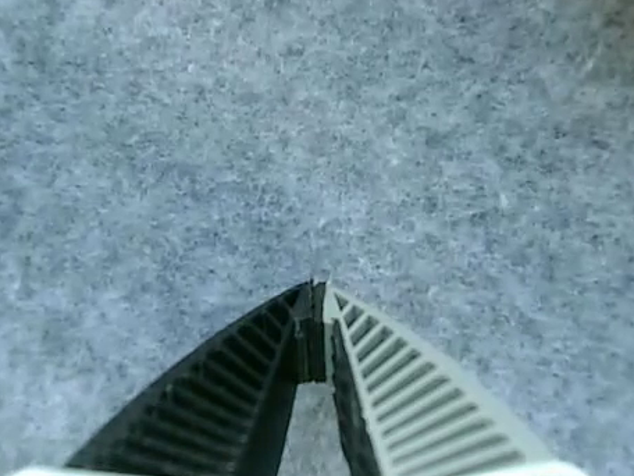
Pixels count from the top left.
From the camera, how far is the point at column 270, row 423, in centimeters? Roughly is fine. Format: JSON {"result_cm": 10}
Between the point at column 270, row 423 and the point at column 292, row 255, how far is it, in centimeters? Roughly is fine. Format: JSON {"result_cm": 4}
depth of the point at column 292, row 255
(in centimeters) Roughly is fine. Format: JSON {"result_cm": 13}
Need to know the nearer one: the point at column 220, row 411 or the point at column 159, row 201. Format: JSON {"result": "point at column 220, row 411"}
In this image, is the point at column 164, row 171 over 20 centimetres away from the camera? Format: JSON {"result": false}
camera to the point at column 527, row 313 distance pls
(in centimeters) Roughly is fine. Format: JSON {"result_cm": 13}
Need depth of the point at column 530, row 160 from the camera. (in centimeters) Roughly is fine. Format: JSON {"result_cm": 12}
